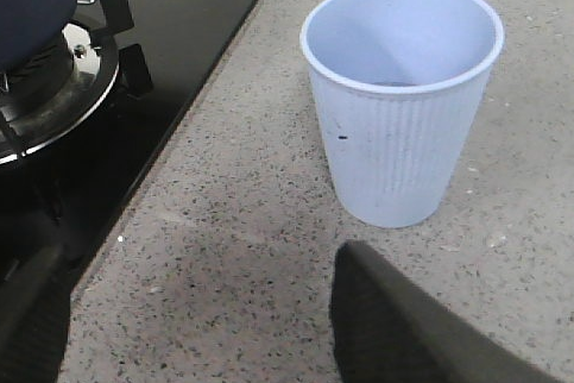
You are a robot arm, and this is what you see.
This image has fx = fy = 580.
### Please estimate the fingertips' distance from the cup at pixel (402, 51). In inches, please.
~8.5 in.

